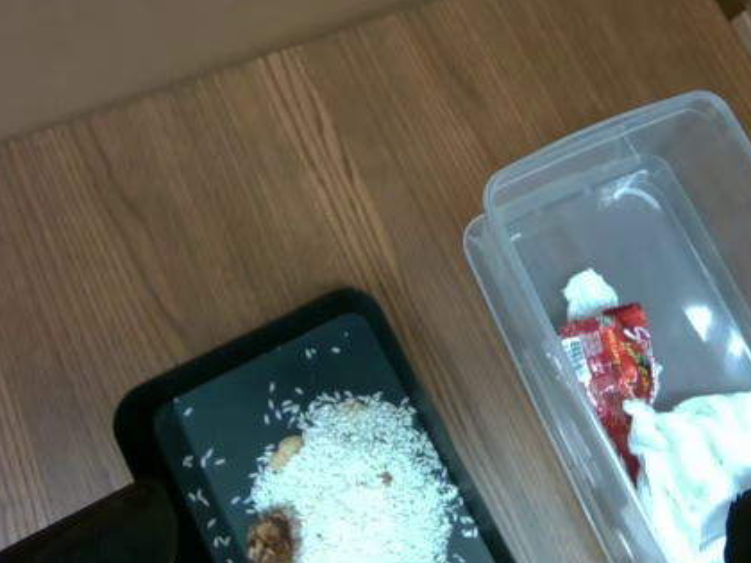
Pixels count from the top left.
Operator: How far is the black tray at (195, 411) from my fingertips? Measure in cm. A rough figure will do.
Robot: 36 centimetres
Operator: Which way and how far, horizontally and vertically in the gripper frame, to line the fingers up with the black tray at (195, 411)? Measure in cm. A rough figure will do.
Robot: left: 18 centimetres and down: 17 centimetres
